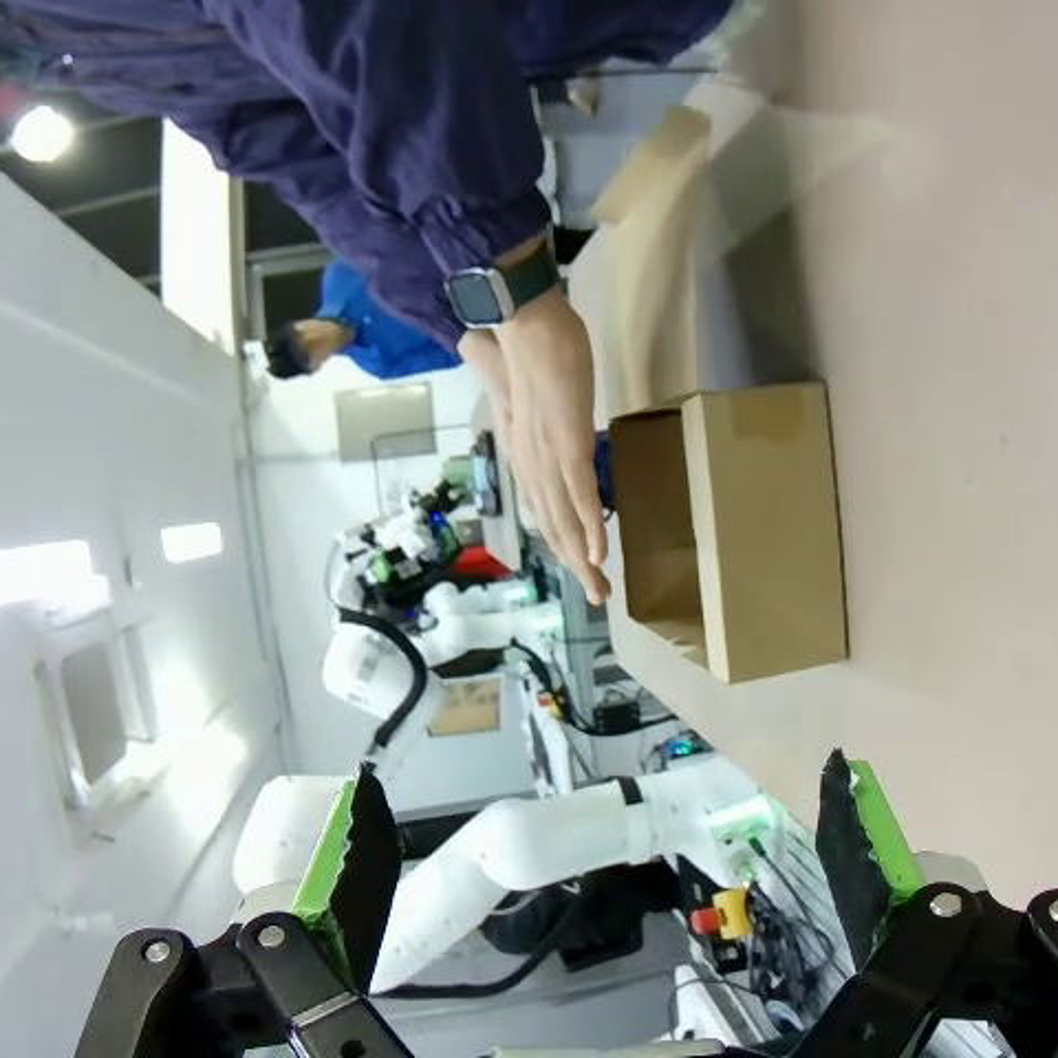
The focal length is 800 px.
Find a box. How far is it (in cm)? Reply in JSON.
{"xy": [726, 474], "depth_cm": 47.9}
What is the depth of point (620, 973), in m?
3.957
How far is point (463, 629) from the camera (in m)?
2.856
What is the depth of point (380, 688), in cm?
110.9
